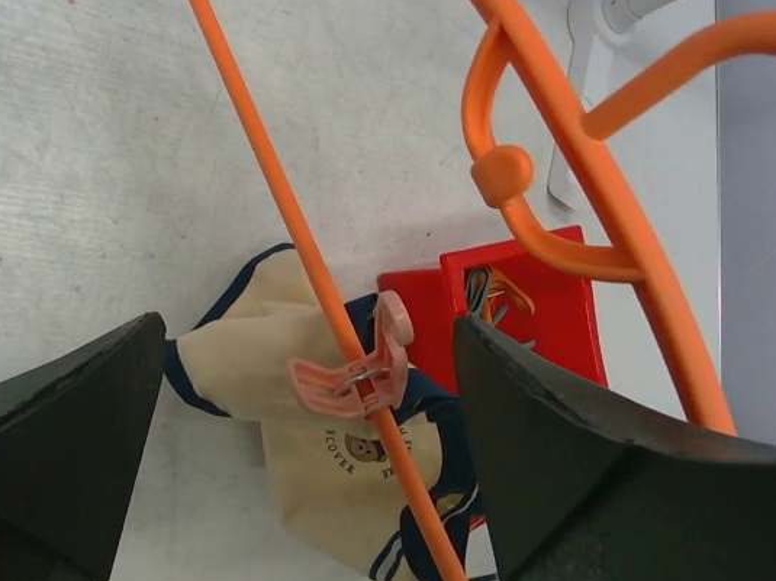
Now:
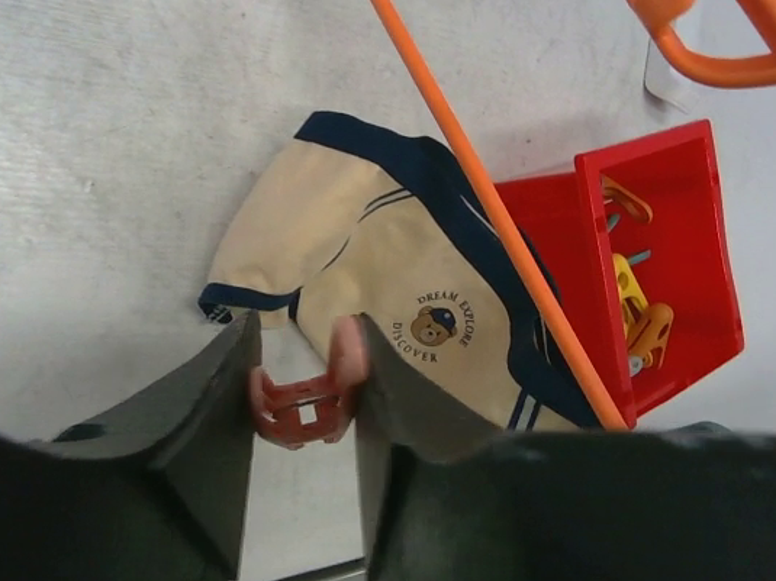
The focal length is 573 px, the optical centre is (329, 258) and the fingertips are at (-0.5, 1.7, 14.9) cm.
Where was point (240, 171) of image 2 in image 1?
[140, 253]
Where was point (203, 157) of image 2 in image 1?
[107, 239]
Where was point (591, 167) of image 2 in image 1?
[454, 265]
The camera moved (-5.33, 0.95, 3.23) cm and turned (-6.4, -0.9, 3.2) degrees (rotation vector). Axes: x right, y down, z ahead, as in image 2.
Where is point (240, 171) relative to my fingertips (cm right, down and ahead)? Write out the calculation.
Match in image 1: (140, 253)
Lens distortion: small
With the camera's turn undone = (140, 253) rotated by (6.4, 0.9, -3.2) degrees = (147, 199)
Shift in x = 147 - 240 = -93 px
Pixels from centre = 147 - 329 = -182 px
Depth = (focal length * move right - pixels from centre * move ahead) / shift = (573 * (-5.33) - (-182) * 3.23) / (-93) = (-3054.09 - (-587.86)) / (-93) = -2466.23 / (-93) = 26.5 cm
Right of the camera = (x - centre x) * depth / focal length = (240 - 329) * 26.5 / 573 = -4.1 cm
Down from the camera = (y - centre y) * depth / focal length = (171 - 258) * 26.5 / 573 = -4.0 cm
Offset = (right, down, depth) - fingertips = (-4.1, -4.0, 26.5) - (-0.5, 1.7, 14.9) = (-3.6, -5.7, 11.6) cm
Between the fingers? no
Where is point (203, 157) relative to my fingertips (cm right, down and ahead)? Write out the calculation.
Match in image 1: (107, 239)
Lens distortion: small
With the camera's turn undone = (107, 239) rotated by (6.4, 0.9, -3.2) degrees = (113, 187)
Shift in x = 113 - 203 = -90 px
Pixels from centre = 113 - 329 = -216 px
Depth = (focal length * move right - pixels from centre * move ahead) / shift = (573 * (-5.33) - (-216) * 3.23) / (-90) = (-3054.09 - (-697.68)) / (-90) = -2356.41 / (-90) = 26.2 cm
Right of the camera = (x - centre x) * depth / focal length = (203 - 329) * 26.2 / 573 = -5.8 cm
Down from the camera = (y - centre y) * depth / focal length = (157 - 258) * 26.2 / 573 = -4.6 cm
Offset = (right, down, depth) - fingertips = (-5.8, -4.6, 26.2) - (-0.5, 1.7, 14.9) = (-5.3, -6.3, 11.3) cm
Between the fingers? no
